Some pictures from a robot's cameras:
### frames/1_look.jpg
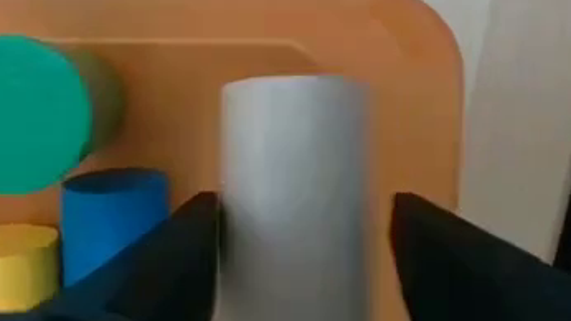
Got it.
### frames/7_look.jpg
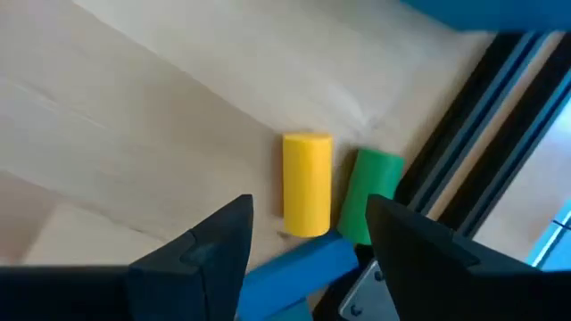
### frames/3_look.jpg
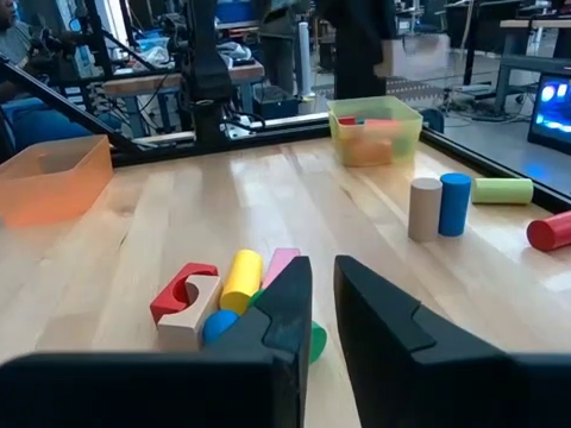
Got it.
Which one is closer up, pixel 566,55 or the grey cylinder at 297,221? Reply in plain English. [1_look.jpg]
The grey cylinder at 297,221, by the look of it.
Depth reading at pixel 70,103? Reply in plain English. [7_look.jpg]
I'd say 158 mm.
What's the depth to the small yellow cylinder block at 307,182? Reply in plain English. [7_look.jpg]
Around 174 mm.
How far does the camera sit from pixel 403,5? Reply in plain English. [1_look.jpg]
Estimated at 174 mm.
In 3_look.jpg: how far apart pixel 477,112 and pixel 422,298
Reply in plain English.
The distance is about 3898 mm.
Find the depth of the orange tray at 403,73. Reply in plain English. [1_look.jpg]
I'd say 178 mm.
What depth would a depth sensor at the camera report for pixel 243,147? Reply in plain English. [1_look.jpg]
About 100 mm from the camera.
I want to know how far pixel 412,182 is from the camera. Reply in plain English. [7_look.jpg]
It's roughly 212 mm from the lens.
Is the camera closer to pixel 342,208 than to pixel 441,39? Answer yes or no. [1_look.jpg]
Yes
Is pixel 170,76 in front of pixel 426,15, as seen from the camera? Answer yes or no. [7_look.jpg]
Yes
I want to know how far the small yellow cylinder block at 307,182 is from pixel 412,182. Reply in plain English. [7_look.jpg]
Best guess: 88 mm.
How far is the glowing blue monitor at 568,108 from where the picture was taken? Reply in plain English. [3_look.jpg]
Roughly 2802 mm.
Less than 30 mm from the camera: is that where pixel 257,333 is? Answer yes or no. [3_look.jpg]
No
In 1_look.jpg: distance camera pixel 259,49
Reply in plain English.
Roughly 165 mm from the viewpoint.
